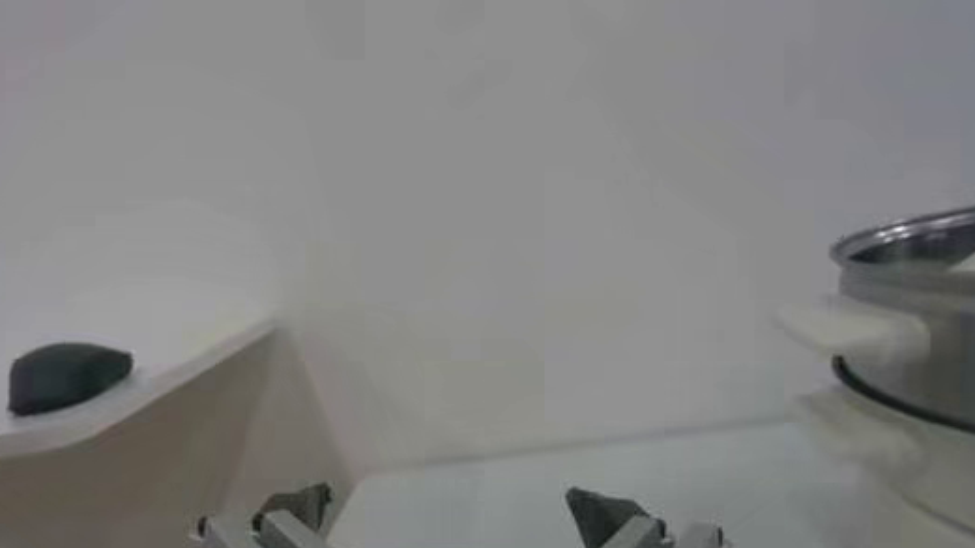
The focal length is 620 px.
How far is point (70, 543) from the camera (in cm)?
81.8
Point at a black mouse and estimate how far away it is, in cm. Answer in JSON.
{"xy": [70, 371], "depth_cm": 43.5}
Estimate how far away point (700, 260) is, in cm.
62.3
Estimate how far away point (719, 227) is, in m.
0.612
